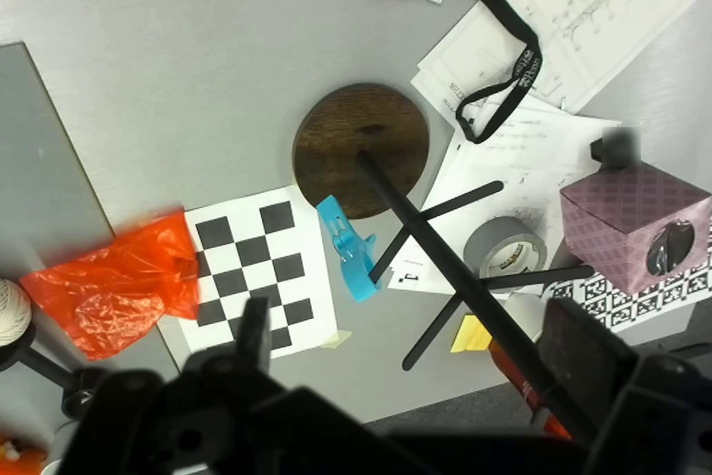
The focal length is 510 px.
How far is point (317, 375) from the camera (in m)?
0.821
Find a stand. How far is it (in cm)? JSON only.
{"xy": [448, 255], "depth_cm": 41.2}
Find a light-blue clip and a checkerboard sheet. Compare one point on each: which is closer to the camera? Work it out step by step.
Light-blue clip: pixel (356, 259), depth: about 48.0 cm
Checkerboard sheet: pixel (254, 269), depth: about 68.1 cm
Comparison: 48.0 < 68.1
Closer to the camera: light-blue clip
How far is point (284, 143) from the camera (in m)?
0.591
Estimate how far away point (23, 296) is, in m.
0.610
